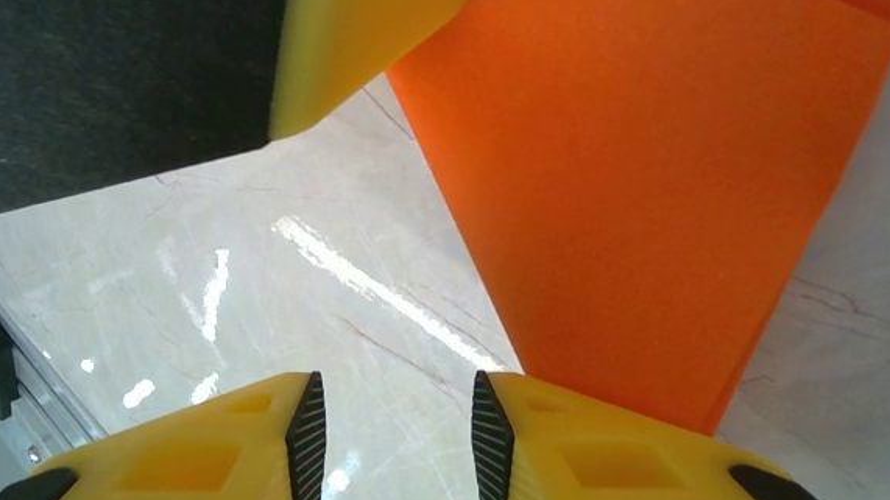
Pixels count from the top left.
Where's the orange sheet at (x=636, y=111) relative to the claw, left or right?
Right.
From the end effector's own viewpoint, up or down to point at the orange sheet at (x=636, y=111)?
Up.
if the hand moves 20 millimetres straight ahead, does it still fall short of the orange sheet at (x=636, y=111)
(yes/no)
No.
